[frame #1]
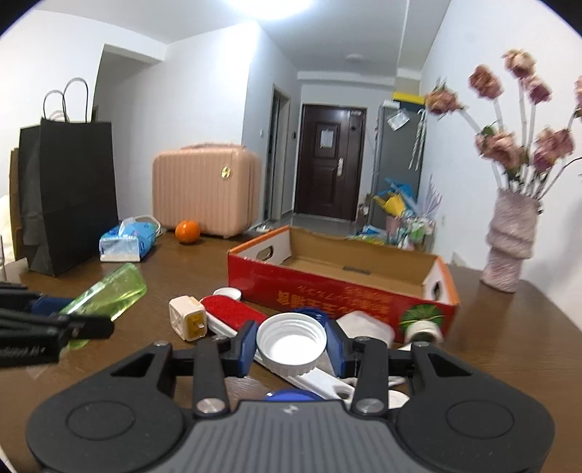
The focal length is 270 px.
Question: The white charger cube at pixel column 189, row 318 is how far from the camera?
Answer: 0.3 m

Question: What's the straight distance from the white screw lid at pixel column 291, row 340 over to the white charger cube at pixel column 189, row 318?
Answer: 0.2 m

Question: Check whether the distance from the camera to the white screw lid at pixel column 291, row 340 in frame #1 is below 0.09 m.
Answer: no

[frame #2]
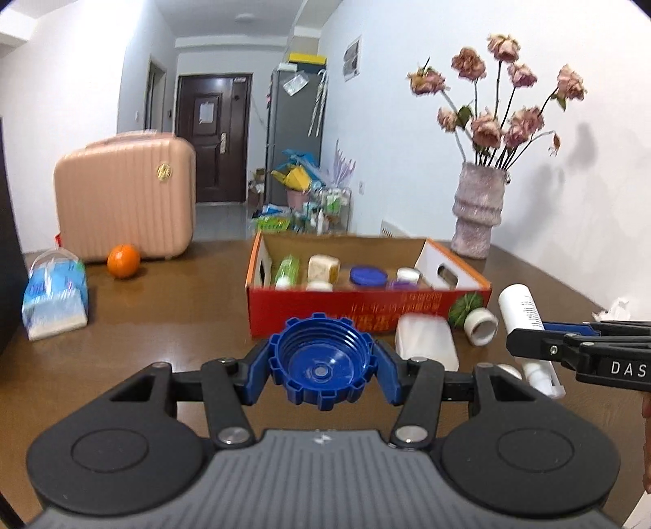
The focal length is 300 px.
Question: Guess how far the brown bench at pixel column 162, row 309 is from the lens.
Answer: 0.4 m

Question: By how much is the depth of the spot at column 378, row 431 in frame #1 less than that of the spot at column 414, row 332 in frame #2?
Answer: 0.3 m

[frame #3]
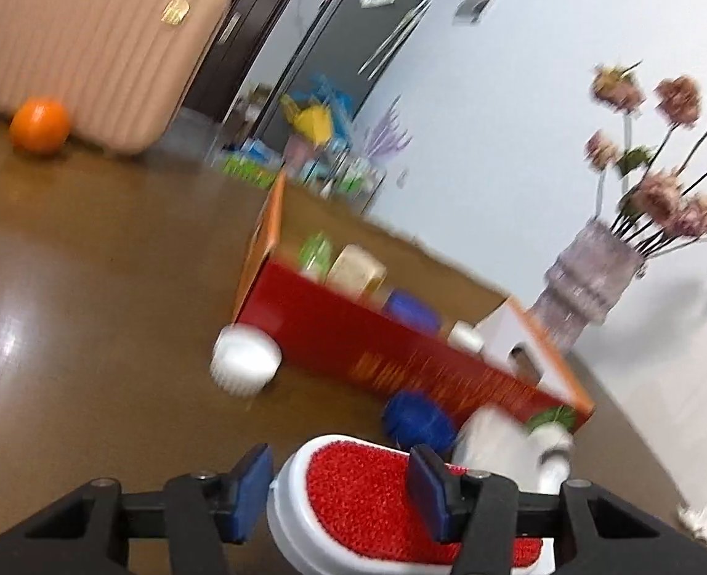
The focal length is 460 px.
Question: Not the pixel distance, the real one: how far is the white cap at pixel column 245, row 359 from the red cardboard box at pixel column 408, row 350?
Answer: 0.1 m

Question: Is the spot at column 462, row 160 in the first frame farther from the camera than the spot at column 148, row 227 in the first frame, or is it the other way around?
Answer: the spot at column 462, row 160 in the first frame

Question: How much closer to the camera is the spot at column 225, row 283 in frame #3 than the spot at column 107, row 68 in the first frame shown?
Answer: 2.3 m

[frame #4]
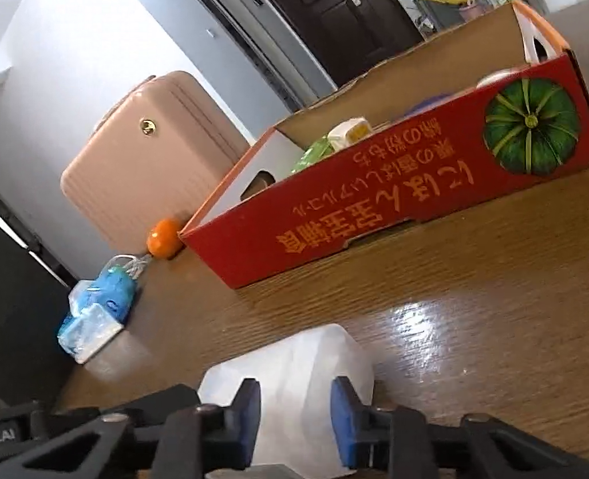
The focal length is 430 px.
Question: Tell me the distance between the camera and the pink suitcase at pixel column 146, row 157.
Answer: 0.6 m

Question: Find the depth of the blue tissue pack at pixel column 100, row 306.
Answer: 0.5 m

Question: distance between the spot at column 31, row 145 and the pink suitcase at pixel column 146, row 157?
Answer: 3.6 m

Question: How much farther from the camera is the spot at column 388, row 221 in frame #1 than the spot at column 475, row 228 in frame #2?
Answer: 2.1 m

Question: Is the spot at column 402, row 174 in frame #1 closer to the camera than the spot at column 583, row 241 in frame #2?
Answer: no

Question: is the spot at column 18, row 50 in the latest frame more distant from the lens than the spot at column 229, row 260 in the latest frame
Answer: yes

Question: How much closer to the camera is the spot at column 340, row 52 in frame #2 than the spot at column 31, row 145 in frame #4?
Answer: 1.1 m

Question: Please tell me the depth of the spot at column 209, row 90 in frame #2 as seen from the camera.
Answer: 3.8 m

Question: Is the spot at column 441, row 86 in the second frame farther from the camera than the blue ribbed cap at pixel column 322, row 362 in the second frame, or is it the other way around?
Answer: the spot at column 441, row 86 in the second frame

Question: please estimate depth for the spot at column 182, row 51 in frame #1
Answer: 2.5 m

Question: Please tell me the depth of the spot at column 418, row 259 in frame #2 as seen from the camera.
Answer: 0.6 m

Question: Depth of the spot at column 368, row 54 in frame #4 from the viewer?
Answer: 4.4 m

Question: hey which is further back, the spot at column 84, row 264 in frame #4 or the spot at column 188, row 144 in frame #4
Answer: the spot at column 84, row 264 in frame #4

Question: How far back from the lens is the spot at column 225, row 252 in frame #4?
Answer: 0.4 m

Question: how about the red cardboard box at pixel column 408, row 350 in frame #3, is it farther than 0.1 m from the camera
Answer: yes

